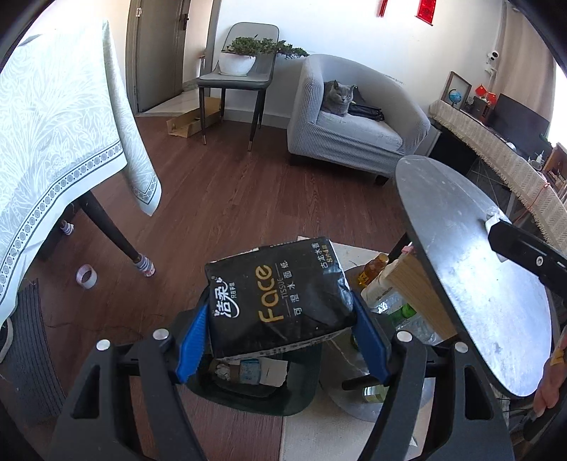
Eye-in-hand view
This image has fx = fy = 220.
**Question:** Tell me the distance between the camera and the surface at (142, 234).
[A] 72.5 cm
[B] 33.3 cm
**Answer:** A

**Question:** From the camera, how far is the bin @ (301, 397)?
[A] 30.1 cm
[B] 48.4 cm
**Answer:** A

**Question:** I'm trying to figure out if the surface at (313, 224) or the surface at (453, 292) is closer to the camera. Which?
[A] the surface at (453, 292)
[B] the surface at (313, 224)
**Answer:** A

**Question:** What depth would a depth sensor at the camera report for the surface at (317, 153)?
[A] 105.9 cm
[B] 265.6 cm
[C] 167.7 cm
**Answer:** A

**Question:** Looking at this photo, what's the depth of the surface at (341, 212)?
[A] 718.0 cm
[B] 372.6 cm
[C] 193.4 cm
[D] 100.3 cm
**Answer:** D

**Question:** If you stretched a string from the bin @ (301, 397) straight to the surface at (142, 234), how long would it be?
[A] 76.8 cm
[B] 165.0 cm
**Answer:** A

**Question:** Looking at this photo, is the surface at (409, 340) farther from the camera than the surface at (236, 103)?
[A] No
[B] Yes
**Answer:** A

